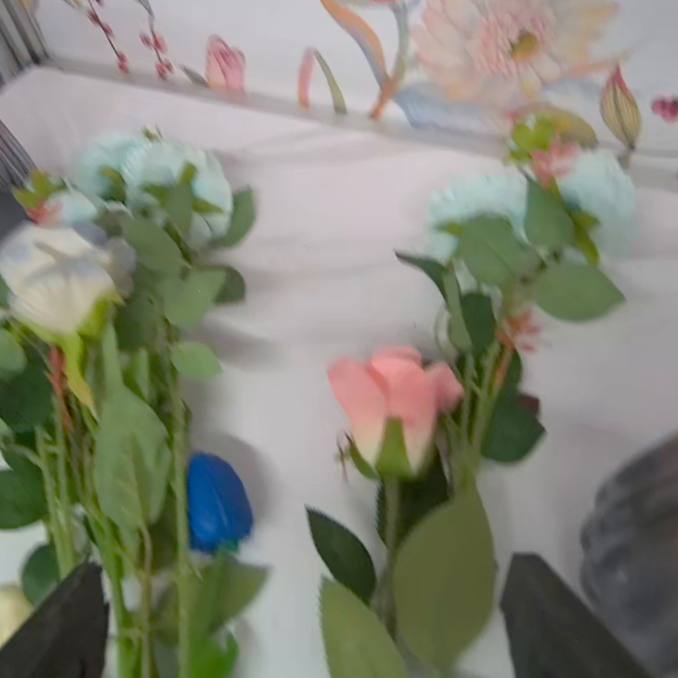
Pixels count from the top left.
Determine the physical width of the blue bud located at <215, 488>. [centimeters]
I'd say 2.8cm.
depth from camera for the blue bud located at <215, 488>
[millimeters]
Close to 258mm.
